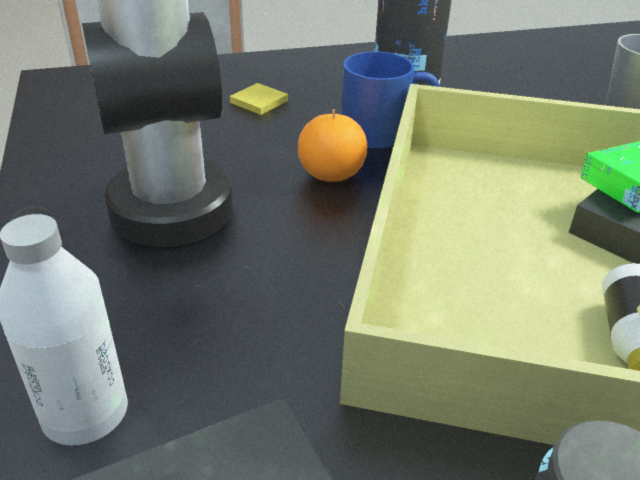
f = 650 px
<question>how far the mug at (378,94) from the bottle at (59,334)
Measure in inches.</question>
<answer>18.3 inches</answer>
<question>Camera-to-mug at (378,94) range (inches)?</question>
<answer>28.7 inches</answer>
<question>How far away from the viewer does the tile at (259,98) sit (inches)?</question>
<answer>33.4 inches</answer>
